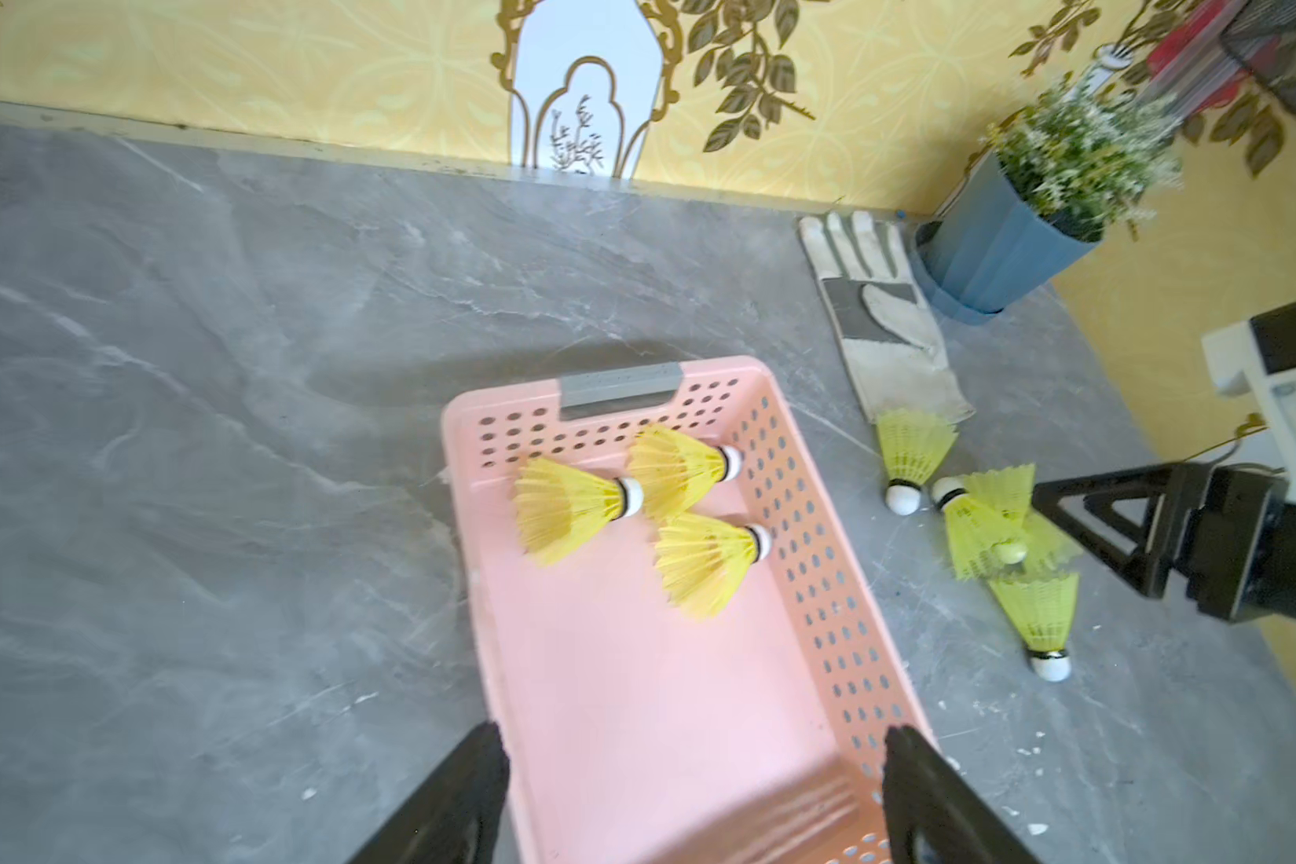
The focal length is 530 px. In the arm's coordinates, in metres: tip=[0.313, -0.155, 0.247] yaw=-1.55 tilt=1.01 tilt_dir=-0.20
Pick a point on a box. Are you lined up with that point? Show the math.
Box: at (825, 587)
Spot straight below the gripper: (544, 762)
Offset right in the image: about 0.161 m
Offset up in the image: about 0.093 m
Image right, in the arm's axes = (cos(yaw), sin(yaw)) = (cos(-1.55), sin(-1.55)) = (0.021, -1.000)
Image up, in the arm's axes = (-sin(yaw), cos(yaw)) = (1.000, 0.021)
Move = offset right * image right + offset up * image up = 0.161 * (0.021, -1.000) + 0.093 * (1.000, 0.021) = (0.096, -0.159) m
Goal = tip + move = (0.313, -0.155) + (0.096, -0.159) = (0.409, -0.314) m
Distance to move = sqrt(0.096^2 + (-0.159)^2) = 0.186 m
Lined up (within 0.02 m)? 0.186 >= 0.02, so no
